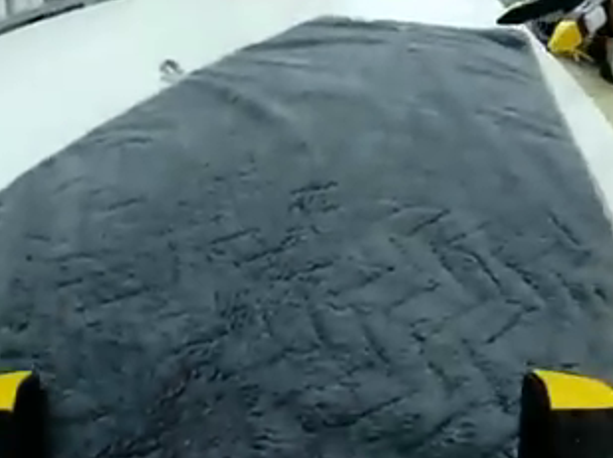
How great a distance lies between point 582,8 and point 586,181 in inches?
12.75

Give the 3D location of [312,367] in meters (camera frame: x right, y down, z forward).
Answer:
(0.002, 0.043, 0.124)

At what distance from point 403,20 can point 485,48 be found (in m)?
0.175

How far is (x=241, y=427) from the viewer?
10.7 cm

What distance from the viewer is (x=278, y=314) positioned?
141 millimetres

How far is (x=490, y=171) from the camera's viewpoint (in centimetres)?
22.4

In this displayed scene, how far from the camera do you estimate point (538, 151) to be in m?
0.249

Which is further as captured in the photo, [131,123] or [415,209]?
[131,123]

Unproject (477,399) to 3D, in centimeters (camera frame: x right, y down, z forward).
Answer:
(5.3, 5.3, 11.4)

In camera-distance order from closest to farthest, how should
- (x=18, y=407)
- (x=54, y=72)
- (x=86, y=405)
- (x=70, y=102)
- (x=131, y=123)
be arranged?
(x=18, y=407) → (x=86, y=405) → (x=131, y=123) → (x=70, y=102) → (x=54, y=72)

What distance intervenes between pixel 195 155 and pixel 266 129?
51mm

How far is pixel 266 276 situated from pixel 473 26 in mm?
693

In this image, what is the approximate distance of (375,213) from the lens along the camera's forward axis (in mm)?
189

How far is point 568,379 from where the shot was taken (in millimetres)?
95

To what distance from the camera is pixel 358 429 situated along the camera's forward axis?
0.107 m

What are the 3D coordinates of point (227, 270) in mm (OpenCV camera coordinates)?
(-30, 16, 156)

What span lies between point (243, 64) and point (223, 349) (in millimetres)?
310

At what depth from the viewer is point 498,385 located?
11.8 centimetres

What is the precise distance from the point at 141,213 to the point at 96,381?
0.088m

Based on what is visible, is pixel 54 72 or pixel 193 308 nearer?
pixel 193 308

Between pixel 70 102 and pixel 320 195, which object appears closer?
pixel 320 195

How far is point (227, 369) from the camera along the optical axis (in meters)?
0.122

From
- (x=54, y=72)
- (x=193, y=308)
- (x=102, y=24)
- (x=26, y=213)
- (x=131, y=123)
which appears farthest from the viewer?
(x=102, y=24)
